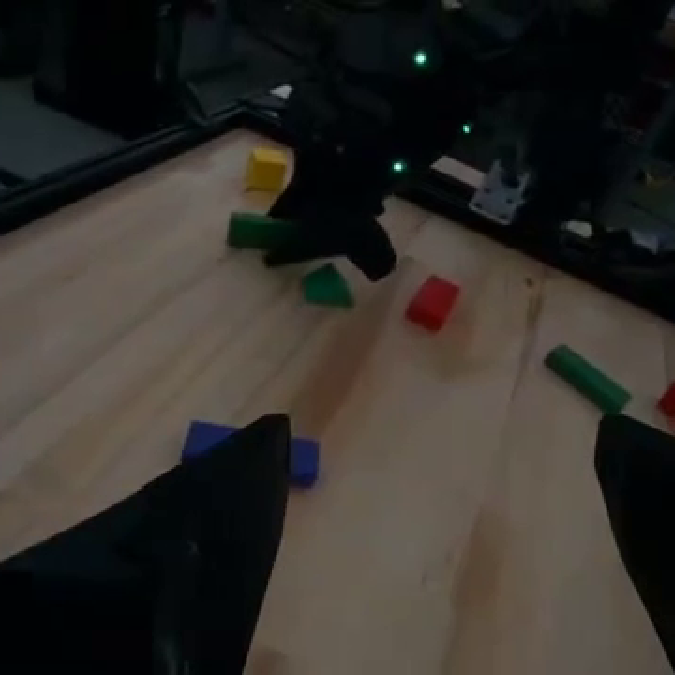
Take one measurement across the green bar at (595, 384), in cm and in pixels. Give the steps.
Real size ≈ 7.5 cm
Edge pixels: (550, 351), (623, 406)
Size in the image = √((623 - 550)² + (406 - 351)²) = 91 px
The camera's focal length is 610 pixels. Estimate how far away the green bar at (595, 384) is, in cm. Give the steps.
Depth = focal length · real size / size in the image = 610 · 7.5 / 91 = 50.3 cm
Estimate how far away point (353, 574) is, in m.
0.321
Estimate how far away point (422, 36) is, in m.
0.388
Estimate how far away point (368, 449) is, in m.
0.392
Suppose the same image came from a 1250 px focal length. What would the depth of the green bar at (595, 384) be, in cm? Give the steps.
Depth = focal length · real size / size in the image = 1250 · 7.5 / 91 = 103.0 cm
